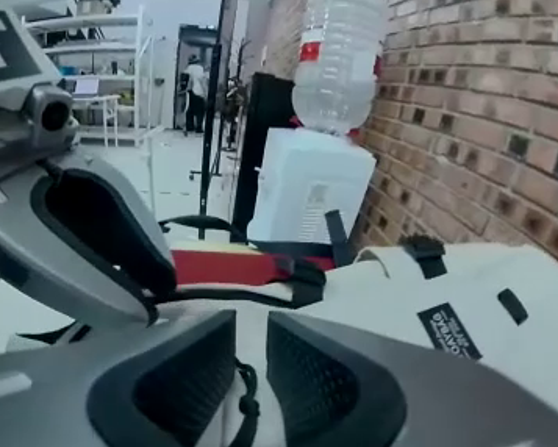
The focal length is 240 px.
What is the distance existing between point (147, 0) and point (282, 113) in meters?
3.570

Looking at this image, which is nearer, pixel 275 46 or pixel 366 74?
pixel 366 74

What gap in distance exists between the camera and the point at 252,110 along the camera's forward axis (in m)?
1.059

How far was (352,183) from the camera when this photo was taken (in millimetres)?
655

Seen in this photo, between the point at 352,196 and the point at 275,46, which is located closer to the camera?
the point at 352,196

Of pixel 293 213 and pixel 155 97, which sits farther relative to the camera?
pixel 155 97

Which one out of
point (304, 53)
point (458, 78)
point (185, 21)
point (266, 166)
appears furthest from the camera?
point (185, 21)

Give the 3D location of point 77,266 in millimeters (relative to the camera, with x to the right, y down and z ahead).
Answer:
(-84, 21, 79)

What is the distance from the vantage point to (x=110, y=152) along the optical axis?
2.423m

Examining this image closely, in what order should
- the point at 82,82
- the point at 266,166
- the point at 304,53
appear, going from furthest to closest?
the point at 82,82, the point at 266,166, the point at 304,53

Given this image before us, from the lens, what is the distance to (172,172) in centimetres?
225.5

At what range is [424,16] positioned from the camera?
19.28 inches

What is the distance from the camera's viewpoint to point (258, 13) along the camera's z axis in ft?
8.707

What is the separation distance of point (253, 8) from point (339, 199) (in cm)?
362.3

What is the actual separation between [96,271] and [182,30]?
426.3 centimetres

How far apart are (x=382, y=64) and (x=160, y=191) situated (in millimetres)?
1893

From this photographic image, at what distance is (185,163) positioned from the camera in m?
2.510

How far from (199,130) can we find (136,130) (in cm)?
115.3

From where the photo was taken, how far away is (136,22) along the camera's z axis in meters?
2.077

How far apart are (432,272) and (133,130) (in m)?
3.709

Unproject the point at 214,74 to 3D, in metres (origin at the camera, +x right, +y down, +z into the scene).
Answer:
(-0.256, -0.615, 0.832)

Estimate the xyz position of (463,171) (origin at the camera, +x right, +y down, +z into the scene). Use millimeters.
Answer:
(436, -111, 479)

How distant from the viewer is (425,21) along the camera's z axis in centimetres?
49.1
